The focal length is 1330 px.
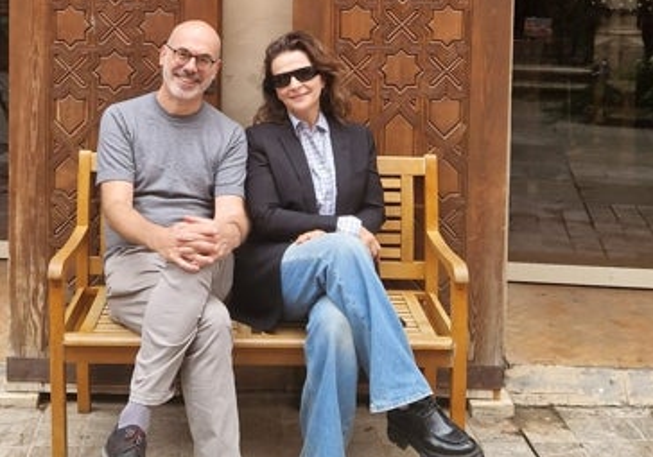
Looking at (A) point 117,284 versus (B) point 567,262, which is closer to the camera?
(A) point 117,284

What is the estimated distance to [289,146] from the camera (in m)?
4.56

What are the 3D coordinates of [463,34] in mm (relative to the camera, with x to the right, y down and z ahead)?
(513, -726, 5007)

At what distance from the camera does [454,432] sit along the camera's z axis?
13.4 ft

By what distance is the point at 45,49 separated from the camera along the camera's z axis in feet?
16.2

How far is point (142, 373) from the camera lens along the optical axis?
13.3 feet

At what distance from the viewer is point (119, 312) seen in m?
4.37

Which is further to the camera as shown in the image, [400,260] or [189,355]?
[400,260]

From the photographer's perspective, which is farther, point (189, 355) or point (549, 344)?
point (549, 344)

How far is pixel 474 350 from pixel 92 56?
186cm

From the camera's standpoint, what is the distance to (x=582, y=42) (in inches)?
261

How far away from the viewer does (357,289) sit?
4104mm

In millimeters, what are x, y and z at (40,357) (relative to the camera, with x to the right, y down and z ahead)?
(-1116, 505, 5141)

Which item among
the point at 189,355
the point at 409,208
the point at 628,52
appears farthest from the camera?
the point at 628,52

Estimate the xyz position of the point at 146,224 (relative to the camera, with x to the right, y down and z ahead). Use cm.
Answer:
(-58, -1, 428)

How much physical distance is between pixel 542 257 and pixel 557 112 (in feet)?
2.41

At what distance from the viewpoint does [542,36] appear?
6606 mm

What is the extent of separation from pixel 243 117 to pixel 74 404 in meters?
1.30

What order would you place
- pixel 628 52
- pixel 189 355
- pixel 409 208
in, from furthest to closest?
pixel 628 52 > pixel 409 208 > pixel 189 355

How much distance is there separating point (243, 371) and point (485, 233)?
1.09 metres

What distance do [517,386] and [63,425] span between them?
190 centimetres

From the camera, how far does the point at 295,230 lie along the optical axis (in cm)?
442

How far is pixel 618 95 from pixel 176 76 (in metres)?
3.10
